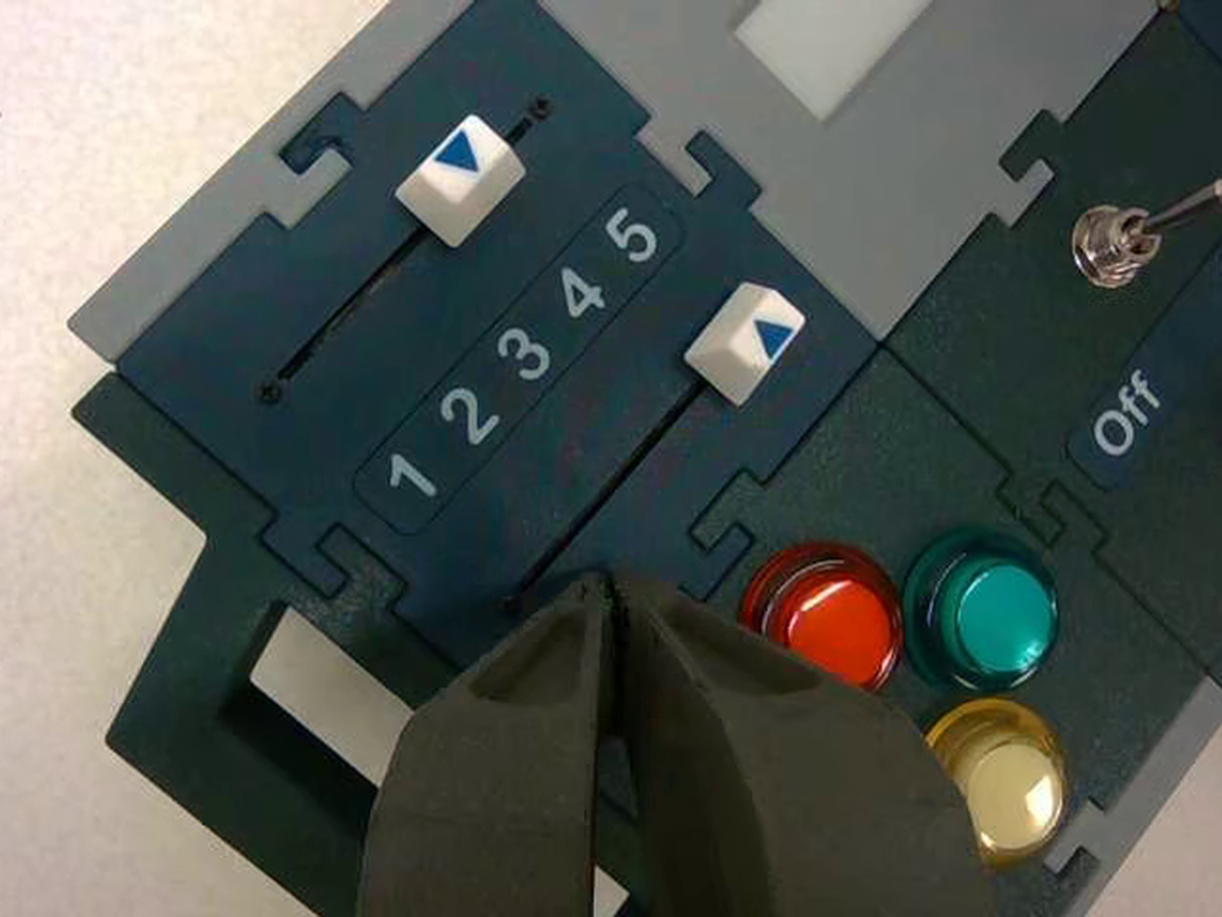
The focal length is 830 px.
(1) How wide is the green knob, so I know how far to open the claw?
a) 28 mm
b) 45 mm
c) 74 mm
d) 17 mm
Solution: a
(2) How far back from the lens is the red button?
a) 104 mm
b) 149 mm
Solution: b
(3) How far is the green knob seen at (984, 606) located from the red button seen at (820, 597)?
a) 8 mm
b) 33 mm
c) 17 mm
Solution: b
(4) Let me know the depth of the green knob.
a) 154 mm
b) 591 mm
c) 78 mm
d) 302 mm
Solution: a
